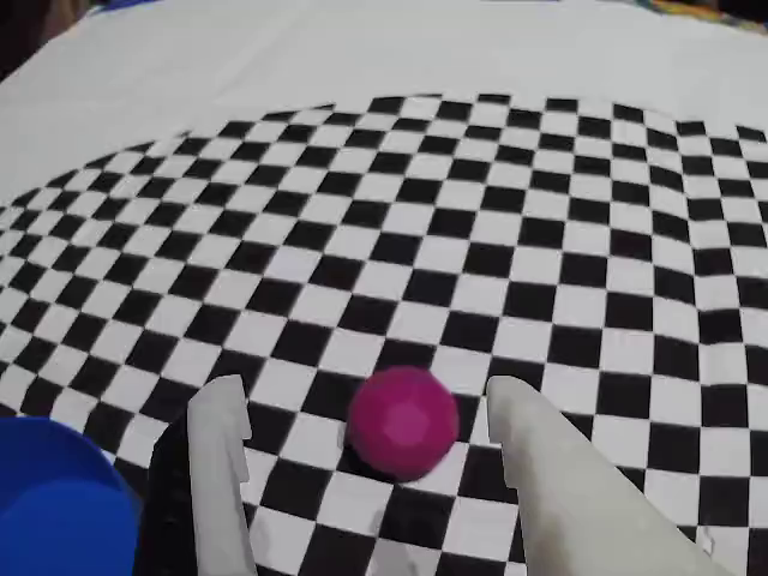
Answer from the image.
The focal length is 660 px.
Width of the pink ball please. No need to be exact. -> 3 centimetres
